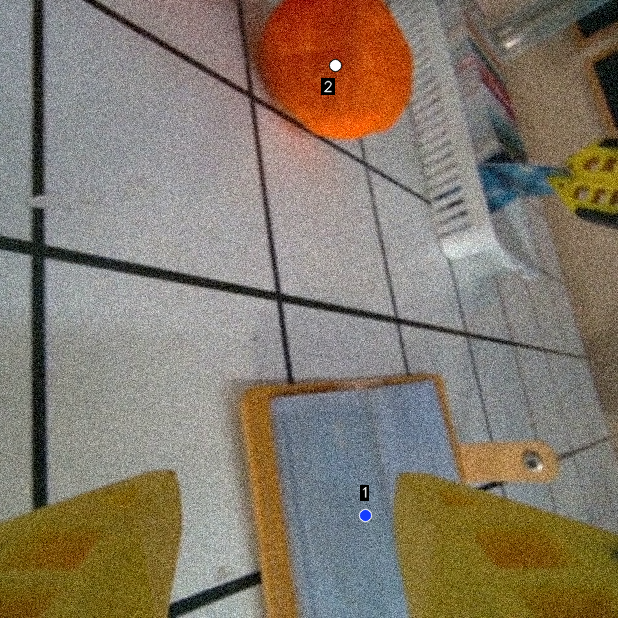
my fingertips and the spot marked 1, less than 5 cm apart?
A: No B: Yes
A
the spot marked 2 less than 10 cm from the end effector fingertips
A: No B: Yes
A
